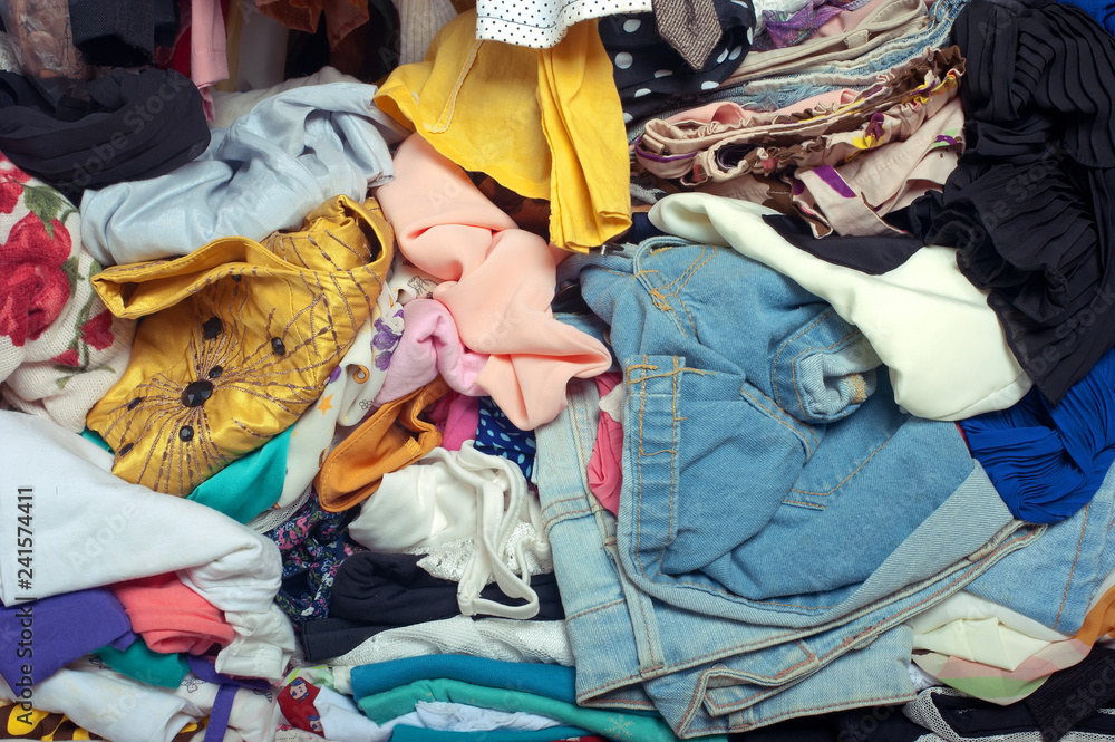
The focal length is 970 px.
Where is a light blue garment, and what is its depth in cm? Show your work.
Position in the image: (762, 441)
Edge pixels: (621, 253), (879, 598)
Apparent size = sqrt((879 - 621)^2 + (598 - 253)^2) = 431 px
Real size: about 38.1 cm
Depth = focal length * real size / apparent size = 970 * 38.1 / 431 = 85.7 cm
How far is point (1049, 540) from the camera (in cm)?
87.1
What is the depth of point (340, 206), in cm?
88.8
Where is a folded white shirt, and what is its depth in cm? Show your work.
Position in the image: (884, 307)
Edge pixels: (667, 196), (1028, 391)
Apparent size = sqrt((1028 - 667)^2 + (391 - 196)^2) = 410 px
Real size: about 35.0 cm
Depth = focal length * real size / apparent size = 970 * 35.0 / 410 = 82.8 cm
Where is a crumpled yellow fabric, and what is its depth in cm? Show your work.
Position in the image: (236, 341)
Edge pixels: (114, 462), (379, 212)
Apparent size = sqrt((379 - 114)^2 + (462 - 212)^2) = 364 px
Real size: about 31.7 cm
Depth = focal length * real size / apparent size = 970 * 31.7 / 364 = 84.5 cm
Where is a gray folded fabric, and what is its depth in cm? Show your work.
Position in the image: (249, 176)
Edge pixels: (84, 243), (389, 118)
Apparent size = sqrt((389 - 84)^2 + (243 - 118)^2) = 330 px
Real size: about 29.6 cm
Depth = focal length * real size / apparent size = 970 * 29.6 / 330 = 87.0 cm
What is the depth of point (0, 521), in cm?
78.2
